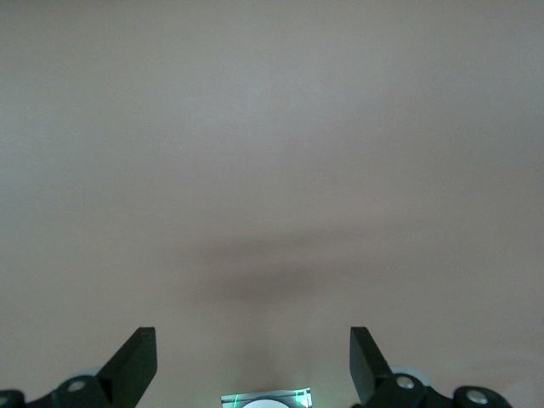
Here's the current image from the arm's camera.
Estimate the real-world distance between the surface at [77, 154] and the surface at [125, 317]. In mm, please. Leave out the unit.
339

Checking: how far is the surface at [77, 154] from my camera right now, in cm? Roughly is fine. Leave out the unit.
62

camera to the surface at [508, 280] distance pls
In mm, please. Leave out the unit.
655

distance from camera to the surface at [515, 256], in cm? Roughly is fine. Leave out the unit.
65

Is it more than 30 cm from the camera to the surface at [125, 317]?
yes

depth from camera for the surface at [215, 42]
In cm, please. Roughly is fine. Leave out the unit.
58

